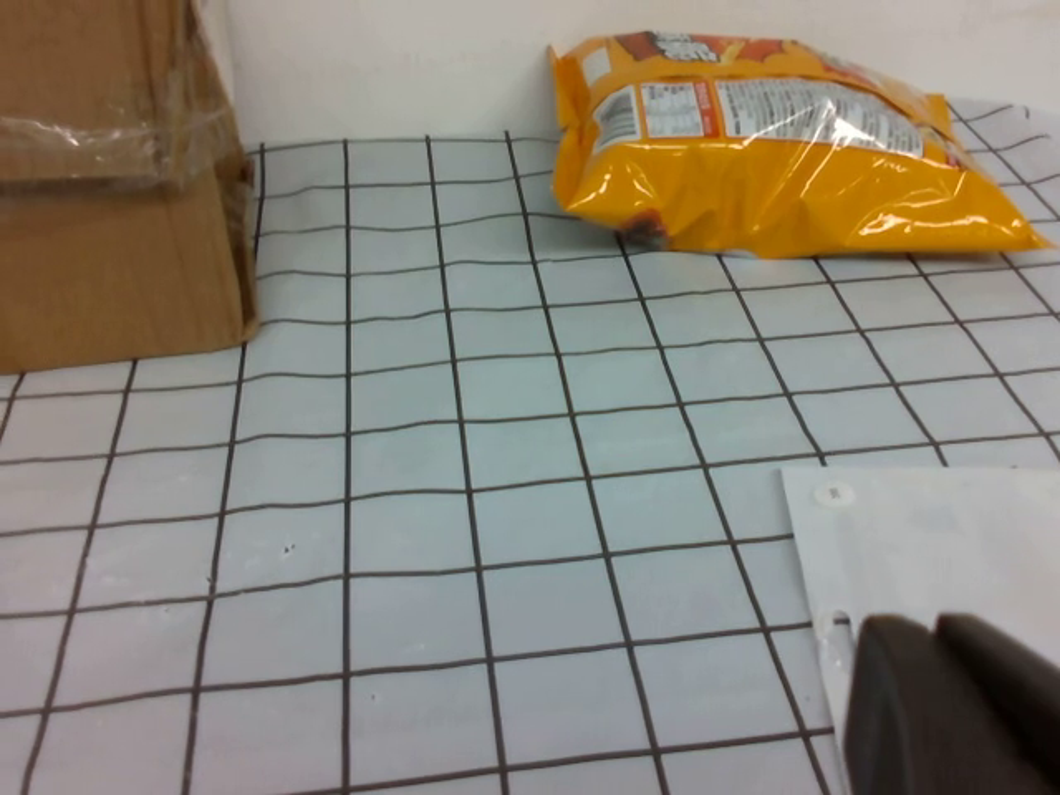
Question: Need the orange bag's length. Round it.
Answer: 0.22 meters

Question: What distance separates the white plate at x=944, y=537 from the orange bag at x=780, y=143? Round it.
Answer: 0.22 meters

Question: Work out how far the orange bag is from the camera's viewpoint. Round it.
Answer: 0.50 meters

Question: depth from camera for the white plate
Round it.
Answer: 0.40 meters

